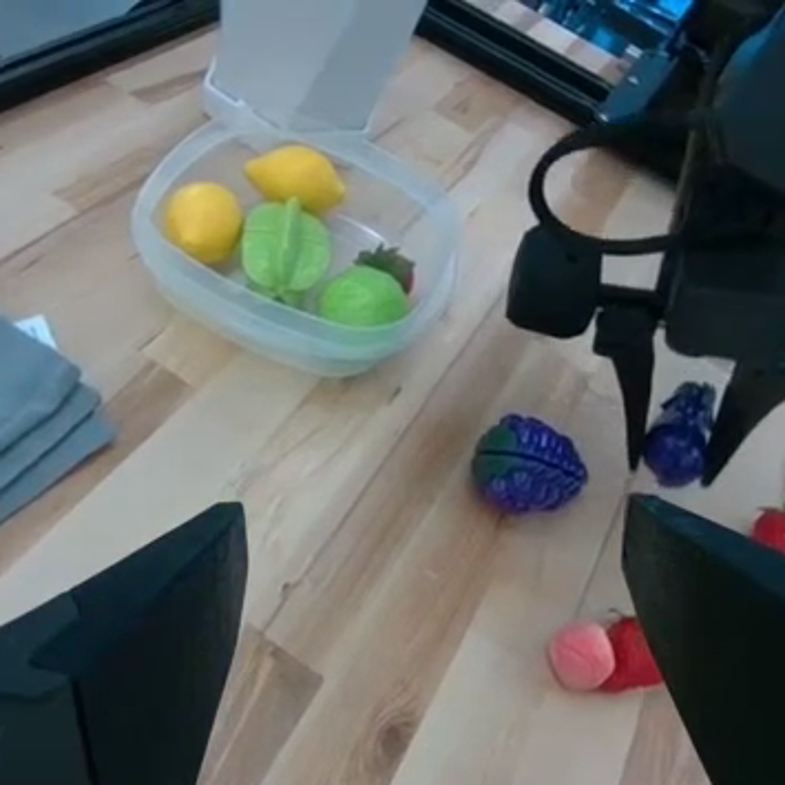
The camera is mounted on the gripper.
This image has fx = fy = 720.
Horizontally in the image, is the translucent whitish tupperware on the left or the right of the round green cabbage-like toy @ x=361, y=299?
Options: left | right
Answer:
left
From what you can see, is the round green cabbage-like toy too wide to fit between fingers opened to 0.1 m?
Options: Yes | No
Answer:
No
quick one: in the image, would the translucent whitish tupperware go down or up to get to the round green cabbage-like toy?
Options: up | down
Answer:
down
